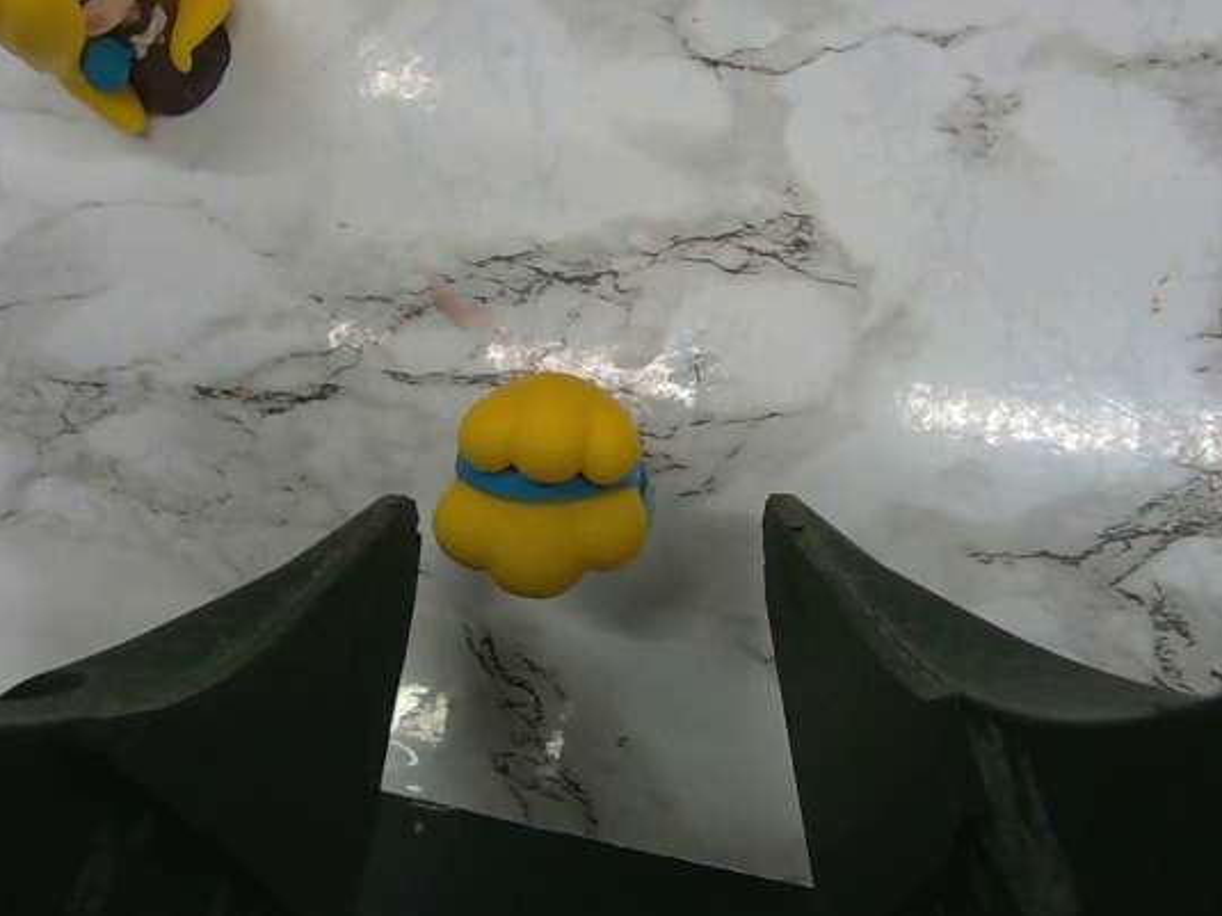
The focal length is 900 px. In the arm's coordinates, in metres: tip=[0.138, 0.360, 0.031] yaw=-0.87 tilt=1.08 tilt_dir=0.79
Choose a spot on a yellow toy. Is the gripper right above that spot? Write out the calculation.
Yellow toy: pixel (551, 501)
Where the gripper would land: (588, 523)
Error right in the image ≈ 0.001 m
Error up in the image ≈ 0.000 m
Image right, in the arm's axes = (cos(yaw), sin(yaw)) = (cos(-0.87), sin(-0.87)) = (0.645, -0.764)
Image up, in the arm's axes = (-sin(yaw), cos(yaw)) = (0.764, 0.645)
Move = error right × image right + error up × image up = 0.001 × (0.645, -0.764) + 0.000 × (0.764, 0.645) = (0.001, -0.001) m
Target = tip + move = (0.138, 0.360) + (0.001, -0.001) = (0.139, 0.359) m
Length of the move = √(0.001² + (-0.001)²) = 0.001 m
Lined up (within 0.02 m)? 0.001 < 0.02, so yes
